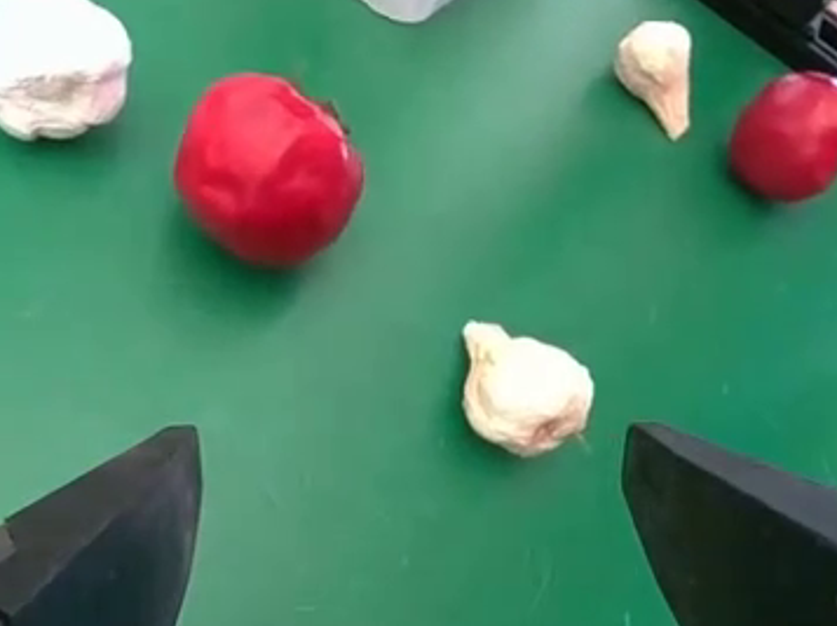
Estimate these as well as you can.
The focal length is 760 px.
Interpolating halfway from the glossy round red fruit at (268, 158) toward the small white garlic bulb at (528, 388), is the new point to the right or left of where you started?
Right
With col = int(2 * x / width), which index would the glossy round red fruit at (268, 158) get, column 1 or column 0?
Column 0
Which sideways direction, right or left, would not bring the gripper nearer to the white garlic-like bulb at (43, 52) as the camera sees it?
Right
Turn this picture upside down. Is the white garlic-like bulb at (43, 52) then on the right or left of the small white garlic bulb at (528, 388)?
Right
If the picture were flipped upside down, would the glossy round red fruit at (268, 158) be above the small white garlic bulb at (528, 388)?
No
